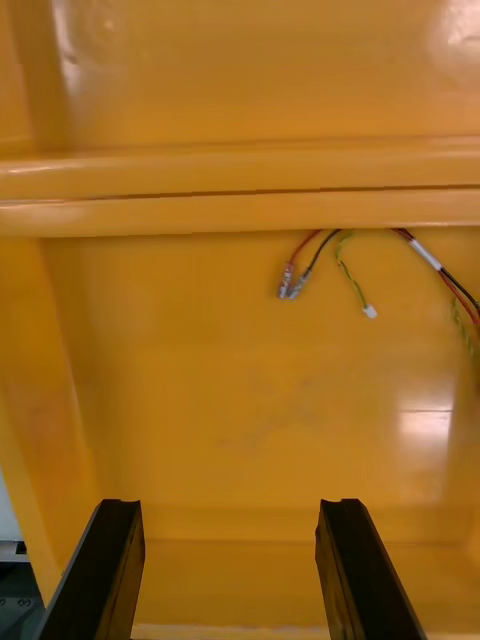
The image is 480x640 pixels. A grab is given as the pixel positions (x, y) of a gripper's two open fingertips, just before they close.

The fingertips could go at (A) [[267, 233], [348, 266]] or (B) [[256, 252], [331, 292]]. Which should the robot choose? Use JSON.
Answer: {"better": "B", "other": "slips"}

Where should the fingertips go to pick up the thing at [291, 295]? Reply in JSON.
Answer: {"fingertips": [[266, 259], [320, 286]]}

